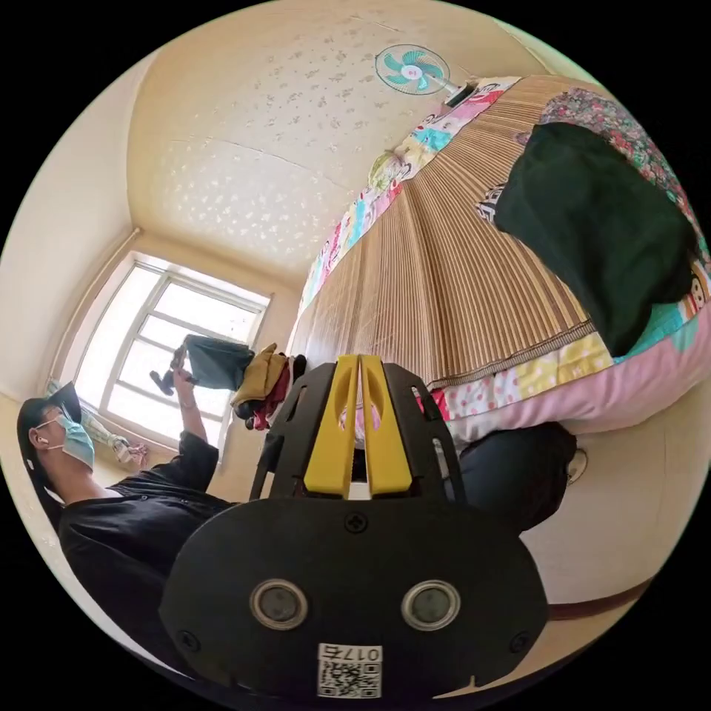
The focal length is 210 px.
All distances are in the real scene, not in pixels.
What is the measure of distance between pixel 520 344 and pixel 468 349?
0.066m

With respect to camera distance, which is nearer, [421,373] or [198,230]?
[421,373]

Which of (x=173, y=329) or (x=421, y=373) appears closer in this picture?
(x=421, y=373)

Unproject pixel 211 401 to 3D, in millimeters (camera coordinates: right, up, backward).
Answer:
(-1307, -337, -1575)

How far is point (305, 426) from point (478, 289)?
27.6cm

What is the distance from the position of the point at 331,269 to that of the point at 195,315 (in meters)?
1.619

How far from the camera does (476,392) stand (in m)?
0.212

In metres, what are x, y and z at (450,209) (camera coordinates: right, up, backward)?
(0.193, 0.315, -0.328)

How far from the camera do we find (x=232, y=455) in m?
1.463

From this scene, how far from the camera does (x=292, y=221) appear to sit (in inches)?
53.88

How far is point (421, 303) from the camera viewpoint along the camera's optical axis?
319 mm

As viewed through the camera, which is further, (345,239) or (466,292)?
(345,239)

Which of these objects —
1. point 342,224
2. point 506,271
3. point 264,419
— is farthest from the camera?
point 342,224

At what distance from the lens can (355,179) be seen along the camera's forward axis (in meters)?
1.030

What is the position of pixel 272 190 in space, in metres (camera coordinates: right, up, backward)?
(-0.615, 1.256, -1.120)

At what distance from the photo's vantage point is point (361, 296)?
592 mm

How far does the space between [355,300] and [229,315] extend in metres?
1.823

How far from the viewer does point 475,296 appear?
0.790 ft

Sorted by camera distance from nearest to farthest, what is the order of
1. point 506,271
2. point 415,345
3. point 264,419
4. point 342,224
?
point 506,271 → point 415,345 → point 264,419 → point 342,224

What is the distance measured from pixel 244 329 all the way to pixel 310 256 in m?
0.973

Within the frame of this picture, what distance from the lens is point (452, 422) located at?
0.243m

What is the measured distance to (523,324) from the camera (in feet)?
0.574

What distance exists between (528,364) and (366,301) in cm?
44.2
